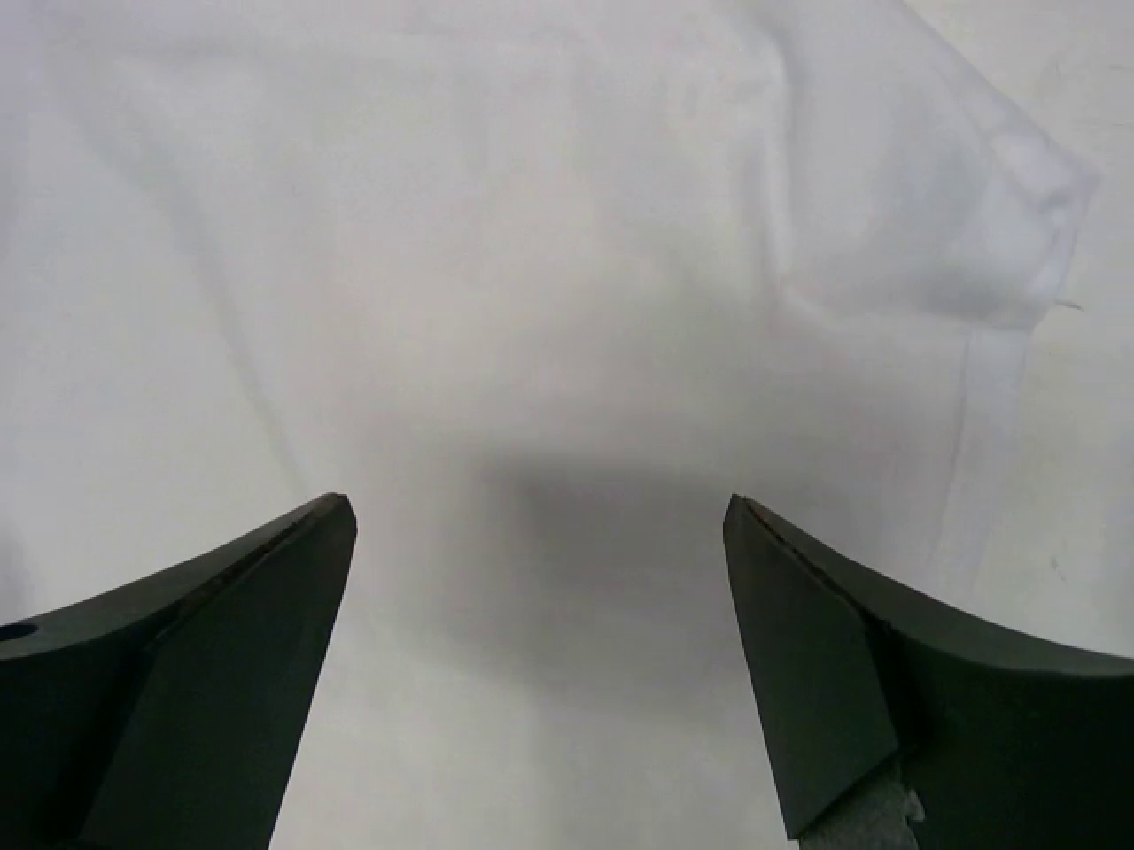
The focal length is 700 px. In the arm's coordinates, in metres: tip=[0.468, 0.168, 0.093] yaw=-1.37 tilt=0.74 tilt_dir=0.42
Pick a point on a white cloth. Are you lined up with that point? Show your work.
White cloth: pixel (534, 275)
Spot straight below the gripper: (596, 445)
Offset right in the picture ≈ -0.021 m
Offset up in the picture ≈ 0.054 m
Picture right, in the arm's axes = (cos(yaw), sin(yaw)) = (cos(-1.37), sin(-1.37)) = (0.199, -0.980)
Picture up, in the arm's axes = (-sin(yaw), cos(yaw)) = (0.980, 0.199)
Move = offset right · picture right + offset up · picture up = -0.021 · (0.199, -0.980) + 0.054 · (0.980, 0.199) = (0.049, 0.031) m
Goal = tip + move = (0.468, 0.168) + (0.049, 0.031) = (0.517, 0.199) m
Length of the move = √(0.049² + 0.031²) = 0.058 m
Lined up (within 0.02 m)? 0.058 ≥ 0.02, so no
